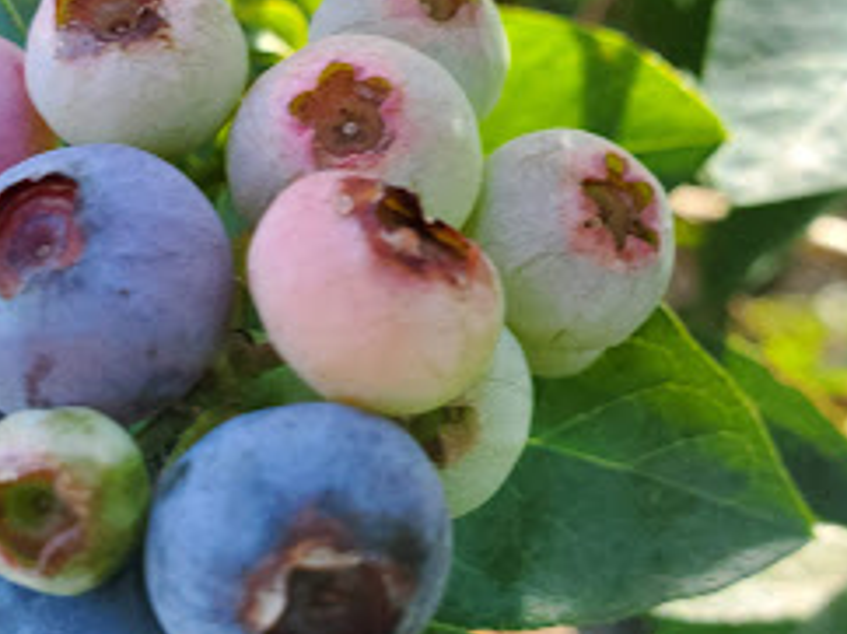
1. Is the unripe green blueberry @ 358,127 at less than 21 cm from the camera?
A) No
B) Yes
B) Yes
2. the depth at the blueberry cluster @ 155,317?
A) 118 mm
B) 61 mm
A) 118 mm
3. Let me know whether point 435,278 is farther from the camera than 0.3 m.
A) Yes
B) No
B) No
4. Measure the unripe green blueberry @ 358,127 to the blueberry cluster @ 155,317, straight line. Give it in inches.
0.5 in
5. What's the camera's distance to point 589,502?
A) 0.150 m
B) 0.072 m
A) 0.150 m
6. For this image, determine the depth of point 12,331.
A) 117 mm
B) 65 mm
A) 117 mm
